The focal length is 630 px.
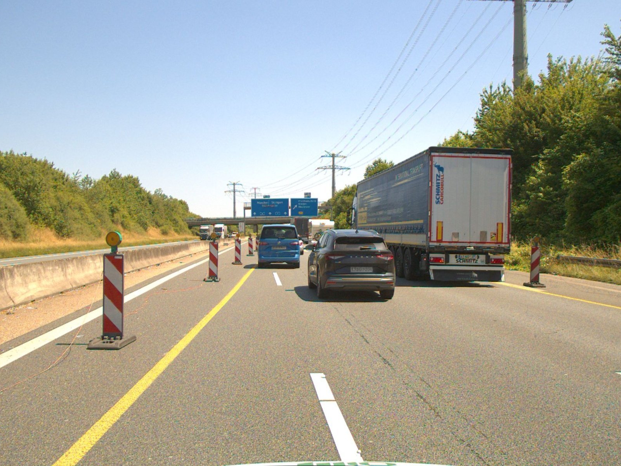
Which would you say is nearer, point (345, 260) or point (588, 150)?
point (345, 260)

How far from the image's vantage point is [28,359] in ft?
24.4

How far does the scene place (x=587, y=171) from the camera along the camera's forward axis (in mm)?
29709

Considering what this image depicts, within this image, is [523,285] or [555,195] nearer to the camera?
[523,285]

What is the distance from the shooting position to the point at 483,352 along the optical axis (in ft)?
27.0

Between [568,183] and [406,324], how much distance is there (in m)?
22.4

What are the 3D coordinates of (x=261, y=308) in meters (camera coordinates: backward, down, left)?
(-12.87, 1.46, 1.00)

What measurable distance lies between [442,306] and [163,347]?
6.65 m

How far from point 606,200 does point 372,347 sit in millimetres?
25146

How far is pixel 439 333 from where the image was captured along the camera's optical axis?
979 cm

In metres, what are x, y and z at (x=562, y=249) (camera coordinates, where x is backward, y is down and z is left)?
(-26.95, 0.69, -10.85)

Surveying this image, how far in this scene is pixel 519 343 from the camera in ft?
29.2

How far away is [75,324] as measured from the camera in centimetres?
1020

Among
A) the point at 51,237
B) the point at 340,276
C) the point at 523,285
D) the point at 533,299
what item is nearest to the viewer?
the point at 340,276

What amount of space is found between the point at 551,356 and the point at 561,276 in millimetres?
17126

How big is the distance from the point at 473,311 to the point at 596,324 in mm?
2408

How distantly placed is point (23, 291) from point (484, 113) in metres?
50.8

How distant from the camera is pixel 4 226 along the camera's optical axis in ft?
210

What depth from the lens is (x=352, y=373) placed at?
275 inches

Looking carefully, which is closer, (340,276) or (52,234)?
(340,276)

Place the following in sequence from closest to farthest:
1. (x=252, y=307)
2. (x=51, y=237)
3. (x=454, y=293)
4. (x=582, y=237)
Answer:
(x=252, y=307) < (x=454, y=293) < (x=582, y=237) < (x=51, y=237)

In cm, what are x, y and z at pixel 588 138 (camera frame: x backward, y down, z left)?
(-3472, -499, -1544)

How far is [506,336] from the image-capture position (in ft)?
31.2
